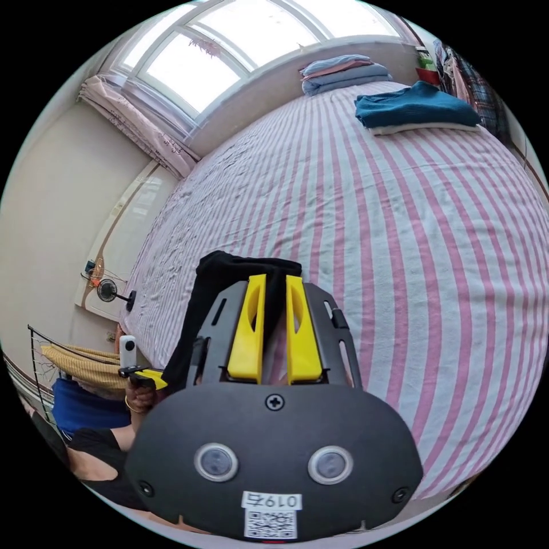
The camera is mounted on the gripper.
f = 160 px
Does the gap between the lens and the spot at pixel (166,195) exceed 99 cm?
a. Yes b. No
a

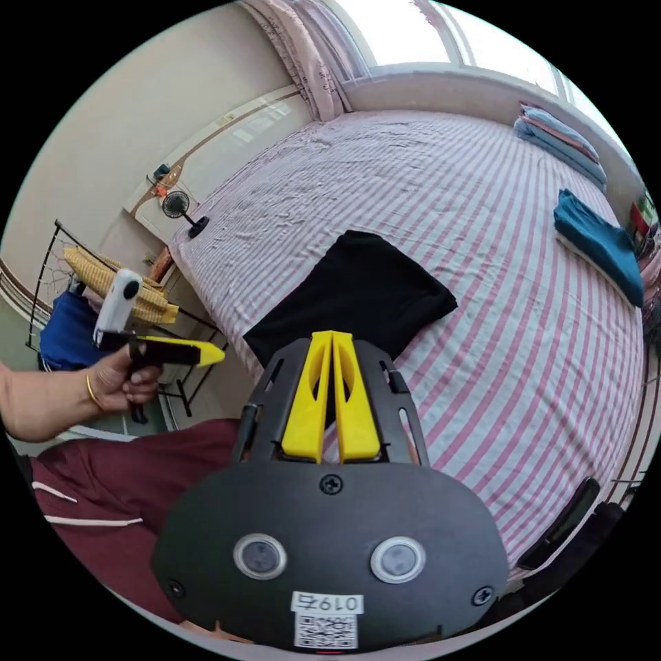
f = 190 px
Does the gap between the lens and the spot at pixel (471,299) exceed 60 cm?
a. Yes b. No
b

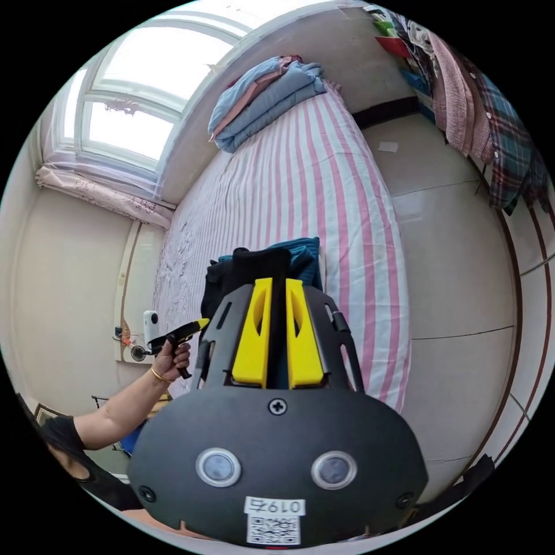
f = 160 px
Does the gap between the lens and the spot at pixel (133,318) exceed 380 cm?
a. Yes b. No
b

